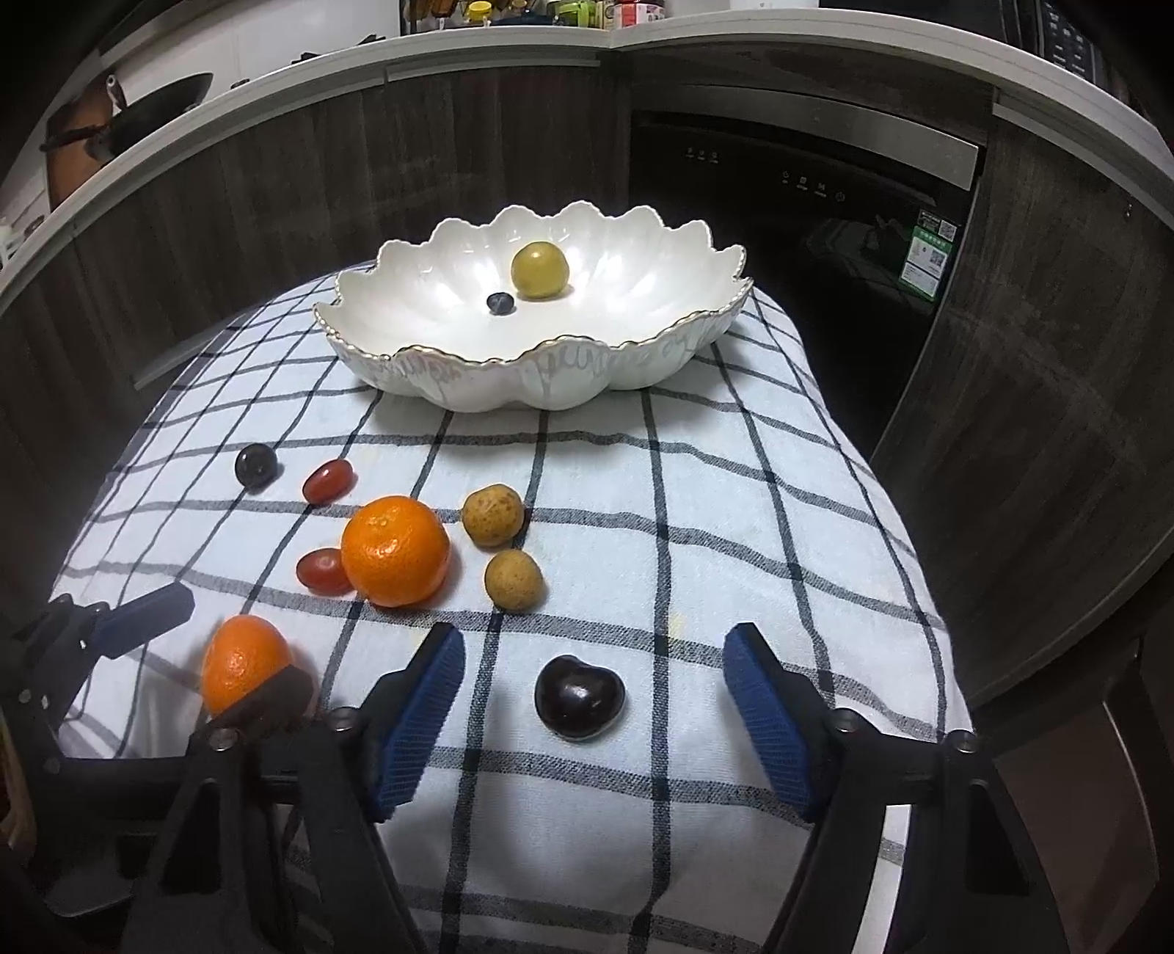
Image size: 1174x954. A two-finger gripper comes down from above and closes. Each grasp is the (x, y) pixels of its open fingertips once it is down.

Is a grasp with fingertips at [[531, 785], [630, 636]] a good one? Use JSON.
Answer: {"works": true}

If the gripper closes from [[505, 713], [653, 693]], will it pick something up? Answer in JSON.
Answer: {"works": true}

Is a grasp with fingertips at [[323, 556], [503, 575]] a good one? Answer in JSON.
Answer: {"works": true}

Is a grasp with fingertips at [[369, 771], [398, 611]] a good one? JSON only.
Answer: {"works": false, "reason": "finger_hits_object"}

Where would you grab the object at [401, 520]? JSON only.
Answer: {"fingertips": [[338, 607], [468, 530]]}

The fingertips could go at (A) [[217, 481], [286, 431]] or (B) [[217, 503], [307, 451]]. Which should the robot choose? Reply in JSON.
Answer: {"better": "B", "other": "misses"}

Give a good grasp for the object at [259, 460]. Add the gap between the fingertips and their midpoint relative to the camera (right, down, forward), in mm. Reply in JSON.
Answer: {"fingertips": [[224, 500], [297, 447]], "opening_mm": 60, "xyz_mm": [-203, -20, 221]}

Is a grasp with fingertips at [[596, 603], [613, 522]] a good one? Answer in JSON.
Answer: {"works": false, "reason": "misses"}

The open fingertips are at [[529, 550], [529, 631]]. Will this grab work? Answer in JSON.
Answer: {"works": true}

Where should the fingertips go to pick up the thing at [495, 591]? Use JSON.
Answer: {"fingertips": [[470, 658], [558, 530]]}

